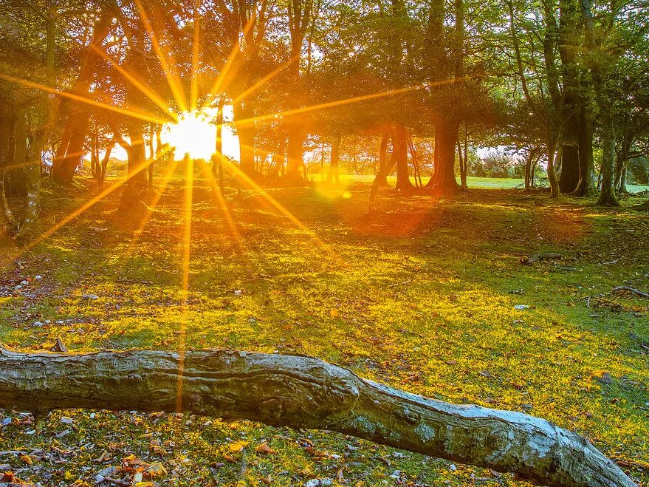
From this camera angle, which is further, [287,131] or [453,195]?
[287,131]

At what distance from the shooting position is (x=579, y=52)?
2238 centimetres

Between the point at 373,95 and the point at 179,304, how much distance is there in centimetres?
1753

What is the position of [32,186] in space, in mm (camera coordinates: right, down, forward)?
(-7472, -1473, 12743)

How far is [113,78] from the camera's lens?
16.1 metres

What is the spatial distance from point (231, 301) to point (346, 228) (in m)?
9.90

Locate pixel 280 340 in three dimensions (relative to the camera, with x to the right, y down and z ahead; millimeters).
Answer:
(-640, 1159, 7062)

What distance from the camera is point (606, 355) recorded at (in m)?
7.25

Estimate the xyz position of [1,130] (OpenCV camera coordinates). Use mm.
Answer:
(-12425, -4336, 18765)

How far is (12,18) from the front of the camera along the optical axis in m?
13.1

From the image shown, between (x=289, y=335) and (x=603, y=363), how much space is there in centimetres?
365

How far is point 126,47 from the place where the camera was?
1520cm

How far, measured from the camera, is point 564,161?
28399 millimetres

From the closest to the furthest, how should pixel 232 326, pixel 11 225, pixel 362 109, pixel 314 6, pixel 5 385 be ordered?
pixel 5 385, pixel 232 326, pixel 11 225, pixel 362 109, pixel 314 6

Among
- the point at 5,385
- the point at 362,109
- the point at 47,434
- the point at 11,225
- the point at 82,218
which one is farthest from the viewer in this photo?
the point at 362,109

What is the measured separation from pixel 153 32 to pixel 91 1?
1.91 meters

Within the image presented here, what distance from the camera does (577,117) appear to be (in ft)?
87.0

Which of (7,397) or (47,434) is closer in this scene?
(7,397)

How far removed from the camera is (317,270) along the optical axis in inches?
461

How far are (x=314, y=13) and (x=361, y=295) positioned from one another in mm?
23516

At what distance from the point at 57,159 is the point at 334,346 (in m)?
21.5

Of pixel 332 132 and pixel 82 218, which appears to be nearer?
pixel 82 218

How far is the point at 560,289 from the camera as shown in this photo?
1079 cm
